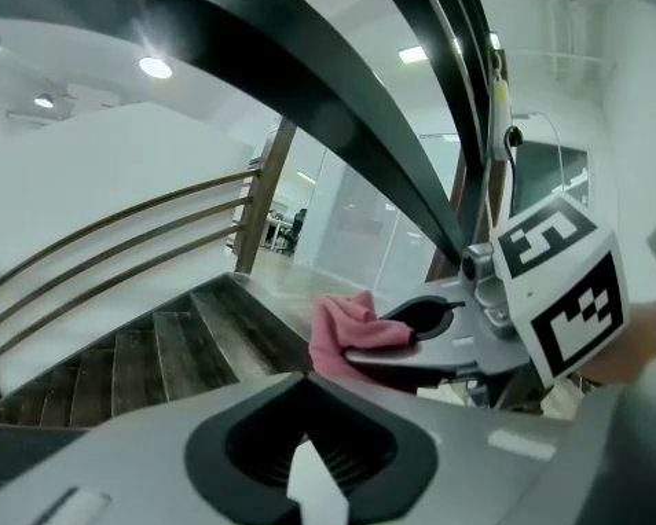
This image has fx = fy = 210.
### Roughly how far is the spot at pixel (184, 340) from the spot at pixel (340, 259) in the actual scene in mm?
2358 millimeters

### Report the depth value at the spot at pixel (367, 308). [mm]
166 millimeters

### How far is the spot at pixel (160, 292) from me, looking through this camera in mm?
1021 millimeters

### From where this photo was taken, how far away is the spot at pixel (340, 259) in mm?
2980 millimeters

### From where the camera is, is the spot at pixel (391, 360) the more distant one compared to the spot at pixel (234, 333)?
no

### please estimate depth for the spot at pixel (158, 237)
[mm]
984 millimeters

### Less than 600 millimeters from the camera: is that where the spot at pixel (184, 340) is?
no

